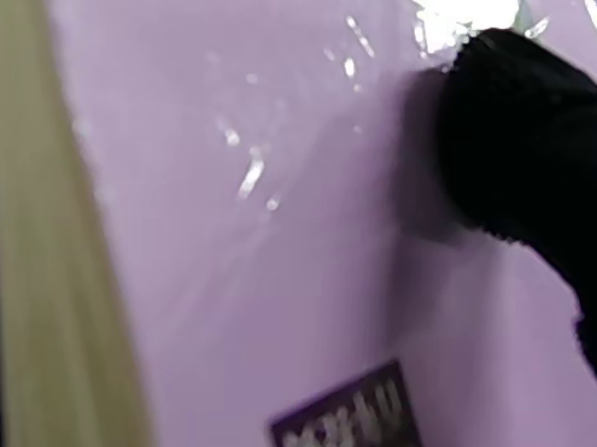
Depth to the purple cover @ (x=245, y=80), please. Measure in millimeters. 84 mm
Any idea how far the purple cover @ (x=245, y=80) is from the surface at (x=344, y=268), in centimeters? 2.7 cm
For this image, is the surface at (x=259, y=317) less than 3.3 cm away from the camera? No
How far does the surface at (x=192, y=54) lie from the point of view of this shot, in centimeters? 8.0 cm
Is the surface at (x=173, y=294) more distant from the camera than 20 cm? No
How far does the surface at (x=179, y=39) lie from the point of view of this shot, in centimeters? 8.0 cm
